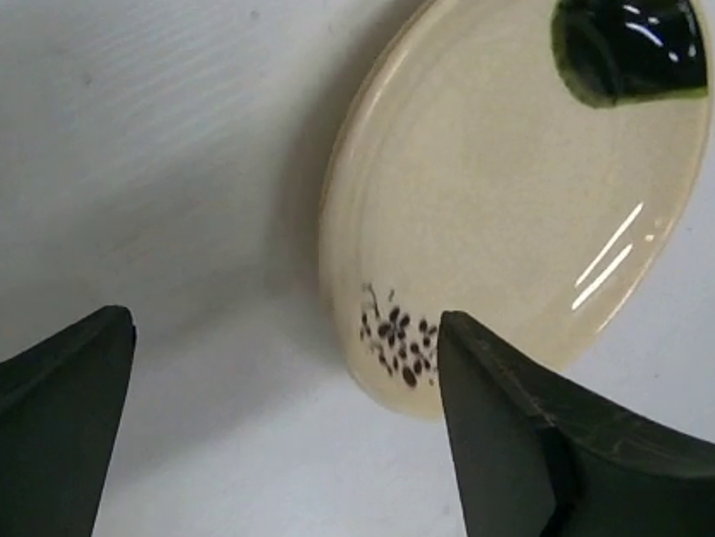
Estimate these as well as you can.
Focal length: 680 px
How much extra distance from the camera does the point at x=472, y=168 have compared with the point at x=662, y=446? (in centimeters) 14.1 cm.
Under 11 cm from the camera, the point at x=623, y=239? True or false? False.
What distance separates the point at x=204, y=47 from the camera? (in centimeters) 15.7 cm.
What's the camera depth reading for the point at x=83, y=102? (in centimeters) 14.9 cm.
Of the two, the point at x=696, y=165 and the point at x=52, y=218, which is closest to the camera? The point at x=52, y=218.
